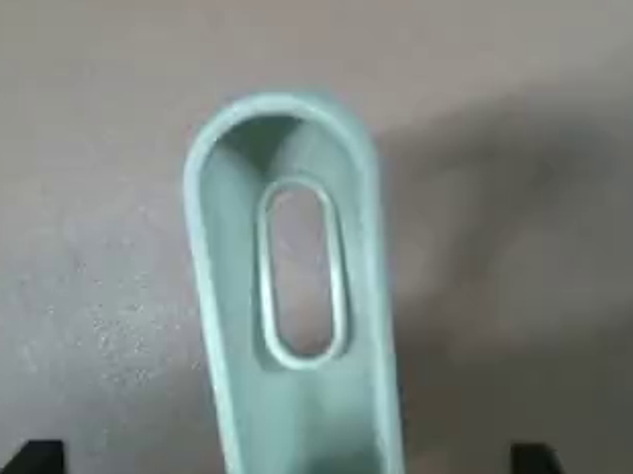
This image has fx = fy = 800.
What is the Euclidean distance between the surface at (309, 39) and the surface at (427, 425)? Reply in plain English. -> ~11.0 centimeters
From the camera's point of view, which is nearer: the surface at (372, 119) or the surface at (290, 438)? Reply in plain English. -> The surface at (290, 438) is closest.
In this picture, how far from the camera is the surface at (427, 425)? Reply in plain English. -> Approximately 21.4 centimeters.
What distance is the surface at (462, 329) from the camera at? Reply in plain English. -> Roughly 21.3 centimeters from the viewpoint.
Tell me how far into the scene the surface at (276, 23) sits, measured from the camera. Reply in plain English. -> Its depth is about 22.0 centimeters.
